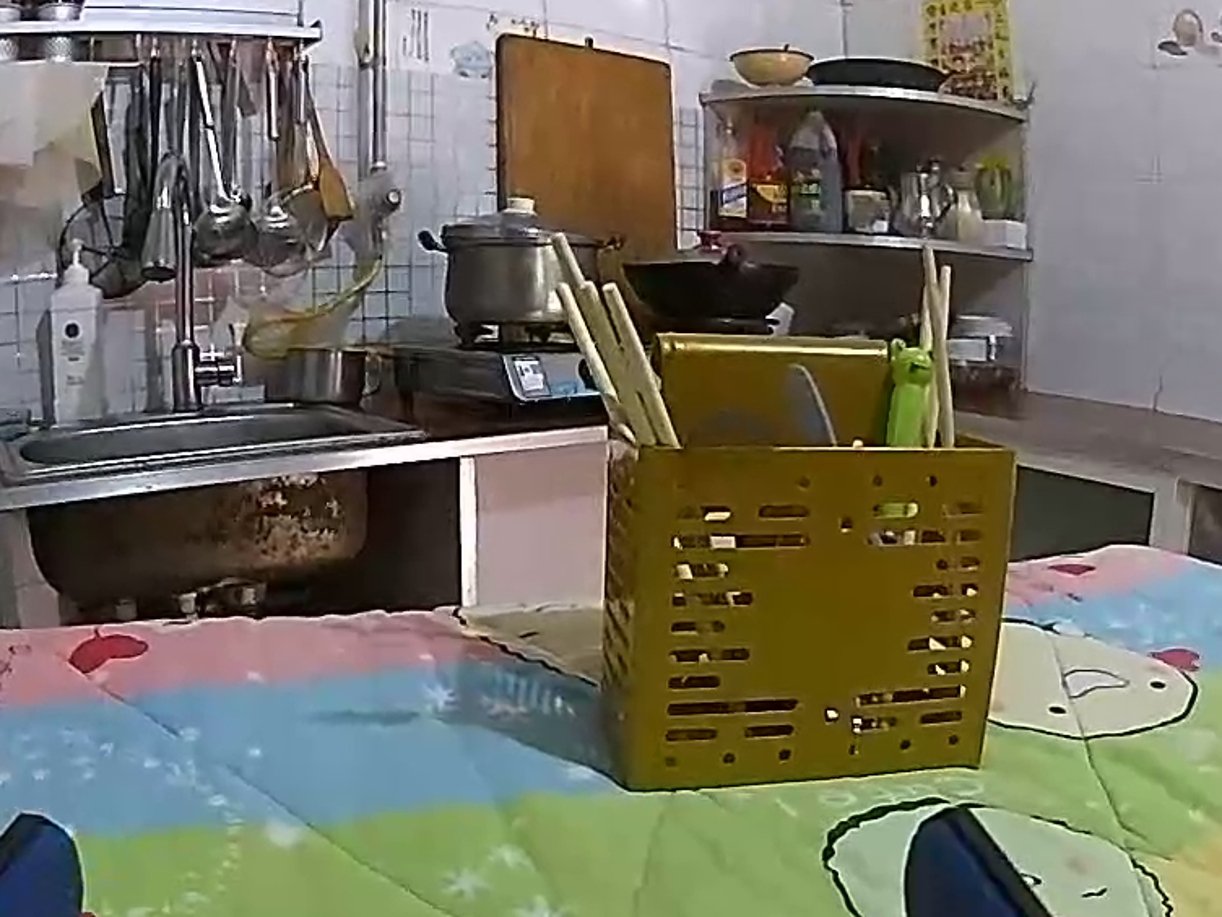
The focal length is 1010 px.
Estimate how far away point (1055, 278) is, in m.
1.913
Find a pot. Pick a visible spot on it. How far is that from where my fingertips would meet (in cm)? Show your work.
Where the fingertips would meet: pixel (485, 805), depth ≈ 13.1 cm
Pot: pixel (501, 267), depth ≈ 146.1 cm
Forward = object depth - fingertip depth = 146.1 - 13.1 = 133.0 cm
Right of the fingertips ≈ 2.2 cm
Down from the fingertips ≈ -44.6 cm
Distance = sqrt(forward^2 + right^2 + down^2) = sqrt(133.0^2 + 2.2^2 + (-44.6)^2) = 140.3 cm
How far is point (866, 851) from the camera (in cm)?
30.5
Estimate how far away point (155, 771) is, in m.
0.362
